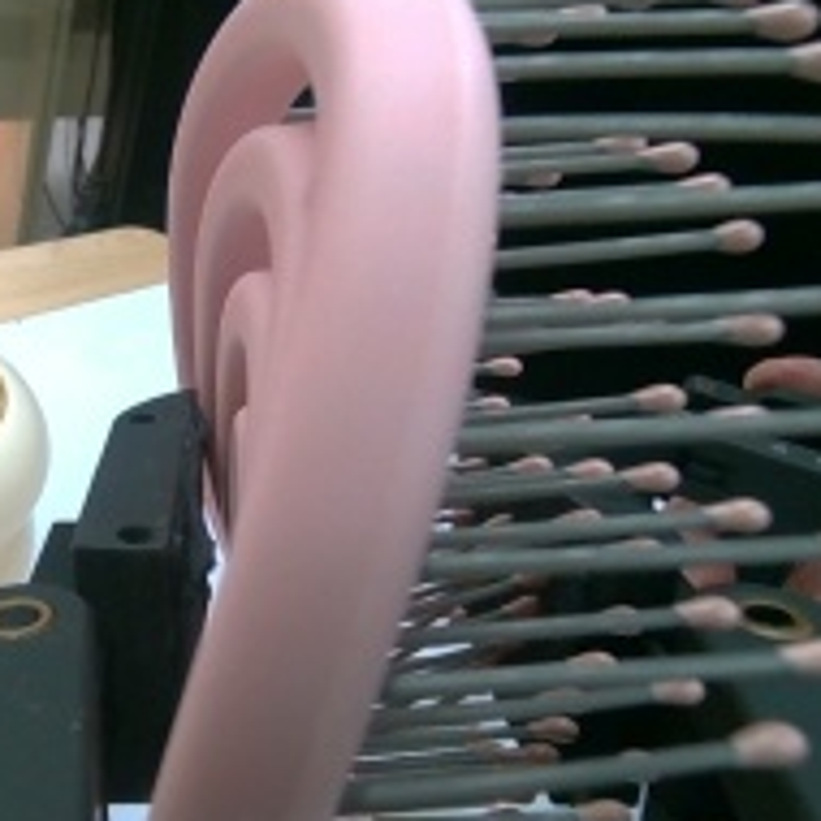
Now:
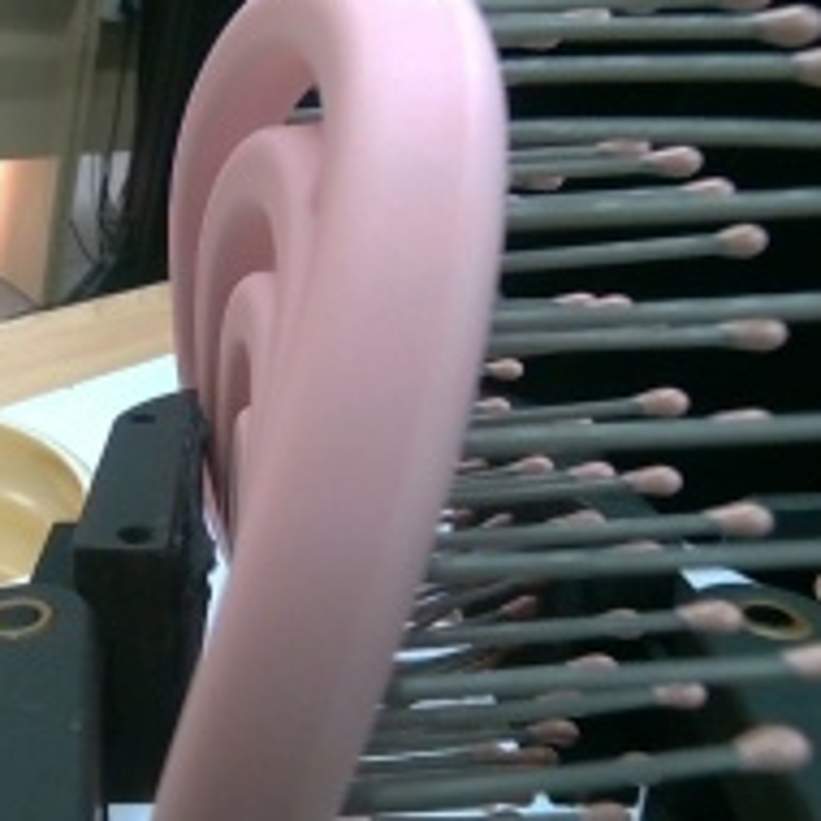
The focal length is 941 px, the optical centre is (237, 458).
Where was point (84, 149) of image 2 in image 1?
[58, 112]
